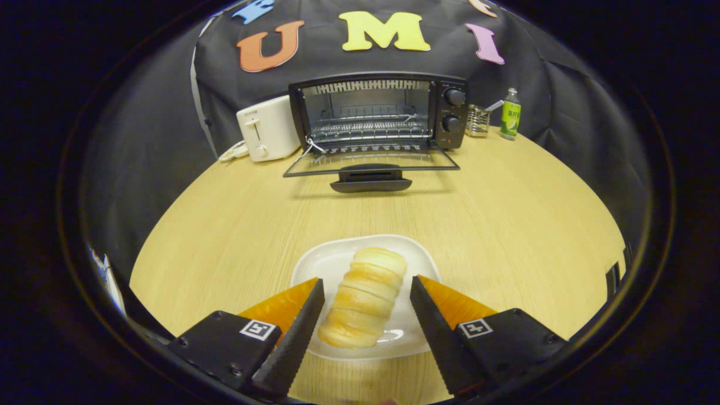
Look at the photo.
Q1. Need the farther of the bread roll at <364, 298> and the spot at <486, 281> from the camera.
A1. The spot at <486, 281>.

Q2. Need the farther of the spot at <428, 226> and the spot at <268, 110> from the camera.
A2. The spot at <268, 110>.

Q3. Need the farther of the spot at <268, 236> and the spot at <251, 171> from the camera.
A3. The spot at <251, 171>.

Q4. Need the farther of the spot at <316, 292> and the spot at <413, 172> from the camera.
A4. The spot at <413, 172>.

Q5. Please give distance of the bread roll at <364, 298> from the spot at <428, 226>.
A5. 128 mm.

Q6. Find the real distance, not the image one, between the spot at <251, 171> and the spot at <268, 110>.
A6. 162 mm.

